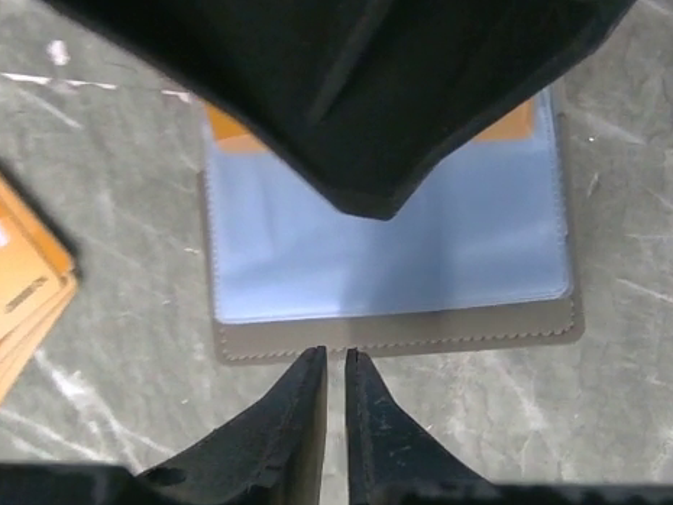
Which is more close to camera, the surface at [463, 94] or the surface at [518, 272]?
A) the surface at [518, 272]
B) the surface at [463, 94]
B)
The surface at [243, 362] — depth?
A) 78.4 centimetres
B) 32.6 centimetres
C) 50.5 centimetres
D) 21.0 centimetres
D)
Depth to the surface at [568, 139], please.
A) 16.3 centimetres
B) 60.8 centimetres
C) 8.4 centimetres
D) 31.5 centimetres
A)
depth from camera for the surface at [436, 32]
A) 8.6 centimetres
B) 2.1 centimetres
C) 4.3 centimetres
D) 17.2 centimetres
A)
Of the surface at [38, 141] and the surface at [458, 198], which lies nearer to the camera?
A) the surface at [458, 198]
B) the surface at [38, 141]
A)
